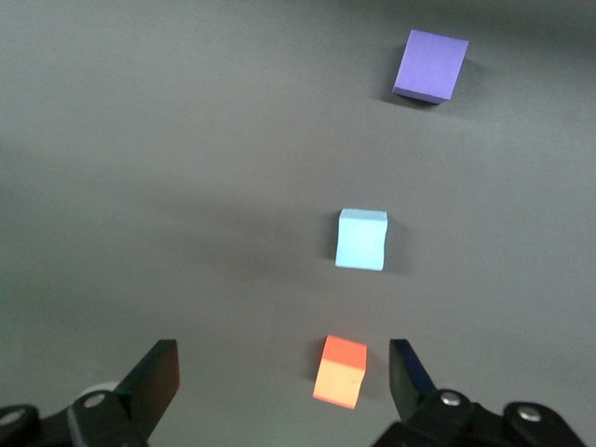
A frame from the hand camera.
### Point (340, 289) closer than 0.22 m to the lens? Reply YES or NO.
NO

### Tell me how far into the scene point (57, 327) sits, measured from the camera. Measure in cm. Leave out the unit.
64.0

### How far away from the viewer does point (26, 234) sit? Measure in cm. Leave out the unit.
60.8

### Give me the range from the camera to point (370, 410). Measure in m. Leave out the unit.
0.555

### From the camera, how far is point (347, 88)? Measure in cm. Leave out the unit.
46.0

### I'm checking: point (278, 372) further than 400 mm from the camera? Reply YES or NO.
YES

